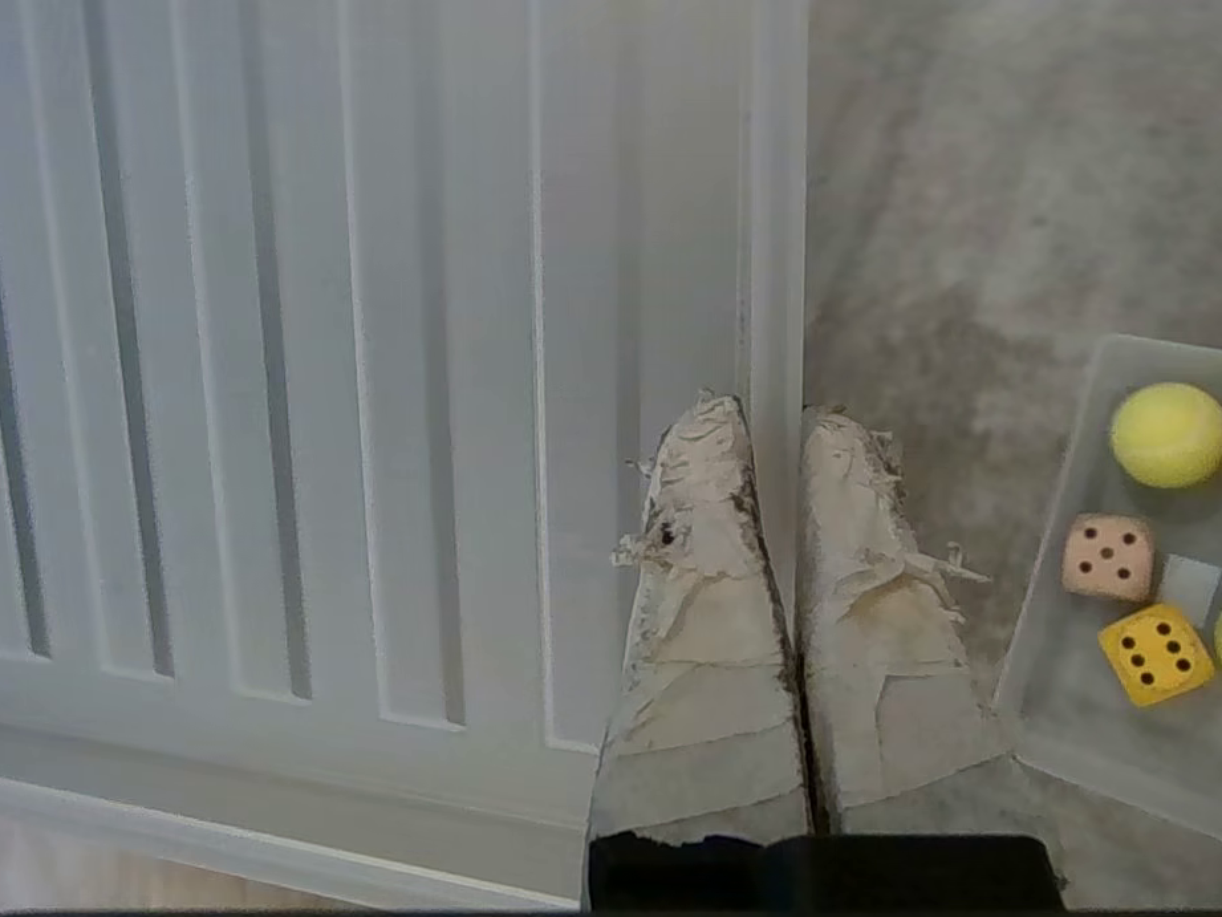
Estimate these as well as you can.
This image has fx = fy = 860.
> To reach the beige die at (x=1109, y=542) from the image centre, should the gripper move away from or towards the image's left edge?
away from
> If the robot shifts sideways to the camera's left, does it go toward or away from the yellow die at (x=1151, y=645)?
away from
